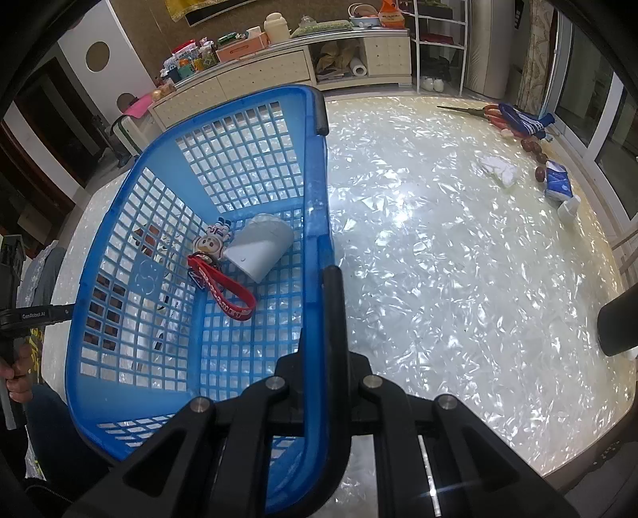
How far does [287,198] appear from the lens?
0.26 m

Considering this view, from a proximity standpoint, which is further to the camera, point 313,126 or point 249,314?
point 249,314

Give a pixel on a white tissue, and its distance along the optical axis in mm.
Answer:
[498, 169], 242 mm

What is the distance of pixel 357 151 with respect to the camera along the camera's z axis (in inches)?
12.06

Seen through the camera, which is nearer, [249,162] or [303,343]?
[303,343]

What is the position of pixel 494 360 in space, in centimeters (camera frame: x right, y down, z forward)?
(15.5, 7.9, 17.0)

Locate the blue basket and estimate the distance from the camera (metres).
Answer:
(317, 207), 0.095 metres

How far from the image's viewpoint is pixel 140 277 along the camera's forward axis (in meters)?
0.16

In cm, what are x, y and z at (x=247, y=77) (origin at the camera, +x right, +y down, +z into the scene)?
(-45.3, -117.8, 108.9)

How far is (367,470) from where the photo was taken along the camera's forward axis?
15.2 cm

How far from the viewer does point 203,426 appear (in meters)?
0.06

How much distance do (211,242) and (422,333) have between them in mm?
220

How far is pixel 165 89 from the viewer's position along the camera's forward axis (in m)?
1.06

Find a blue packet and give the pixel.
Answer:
(558, 183)

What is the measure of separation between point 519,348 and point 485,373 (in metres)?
0.05

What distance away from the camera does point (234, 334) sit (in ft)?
0.72

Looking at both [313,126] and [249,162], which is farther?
[249,162]

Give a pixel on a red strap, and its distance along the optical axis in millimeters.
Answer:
(239, 290), 212 millimeters

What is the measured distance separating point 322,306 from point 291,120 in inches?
6.97

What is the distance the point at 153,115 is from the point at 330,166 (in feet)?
5.97

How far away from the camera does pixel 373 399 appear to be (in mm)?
70
